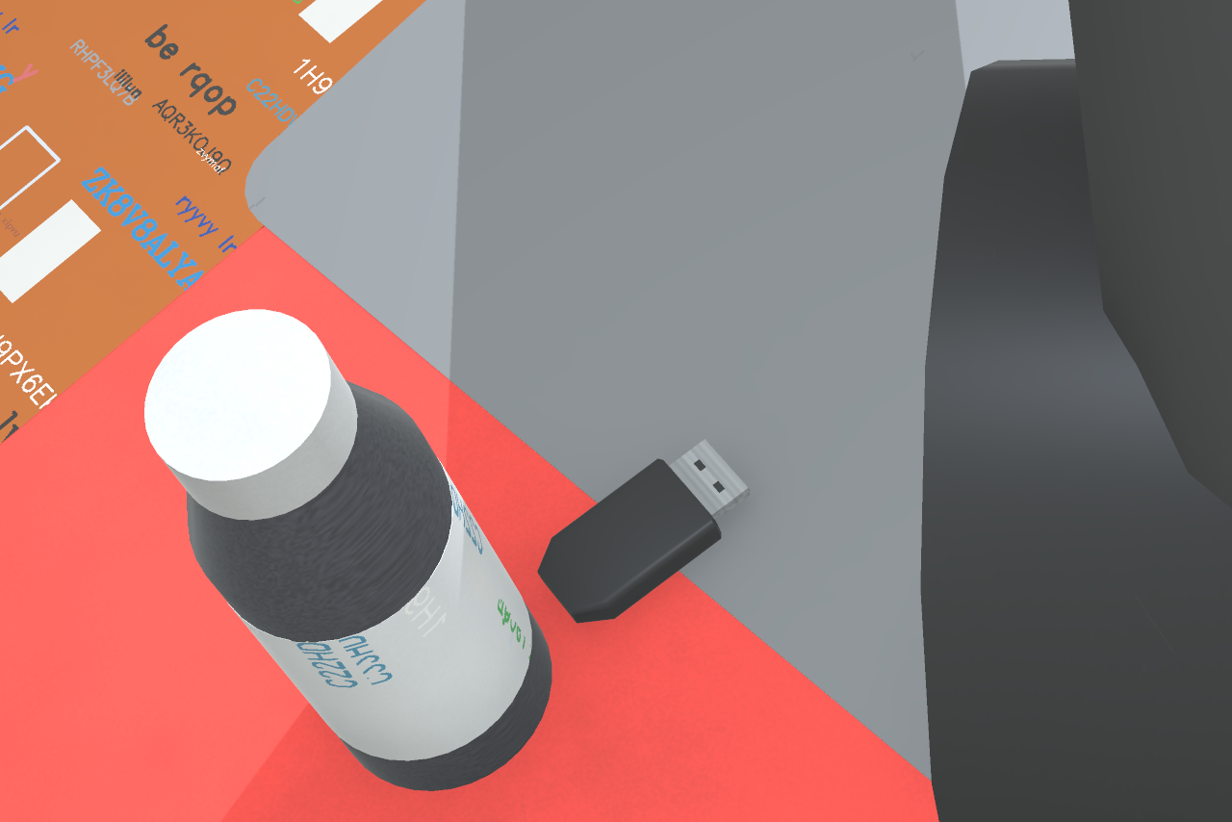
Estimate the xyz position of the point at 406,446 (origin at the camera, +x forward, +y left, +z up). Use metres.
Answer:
(0.436, 0.034, -0.006)

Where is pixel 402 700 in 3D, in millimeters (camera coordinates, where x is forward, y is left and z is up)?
(464, 36, -49)

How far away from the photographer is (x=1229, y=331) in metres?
0.26

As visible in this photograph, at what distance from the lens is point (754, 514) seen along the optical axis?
511 mm

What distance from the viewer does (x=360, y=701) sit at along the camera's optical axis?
46.3 cm

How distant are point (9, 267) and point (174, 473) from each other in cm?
127.2

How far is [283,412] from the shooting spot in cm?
41.1

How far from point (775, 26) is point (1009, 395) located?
0.28 metres

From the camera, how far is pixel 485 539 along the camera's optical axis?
0.47 m

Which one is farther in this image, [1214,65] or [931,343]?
[931,343]

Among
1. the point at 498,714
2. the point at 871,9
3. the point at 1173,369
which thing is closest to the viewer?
the point at 1173,369

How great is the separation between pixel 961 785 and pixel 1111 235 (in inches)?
2.59

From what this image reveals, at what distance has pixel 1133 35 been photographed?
241 mm

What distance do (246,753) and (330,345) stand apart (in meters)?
0.09

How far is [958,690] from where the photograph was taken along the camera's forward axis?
0.30m

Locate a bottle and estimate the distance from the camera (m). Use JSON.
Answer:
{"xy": [347, 552], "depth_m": 0.428}

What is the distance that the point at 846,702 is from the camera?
0.49 meters

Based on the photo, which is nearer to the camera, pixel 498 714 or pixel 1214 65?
pixel 1214 65
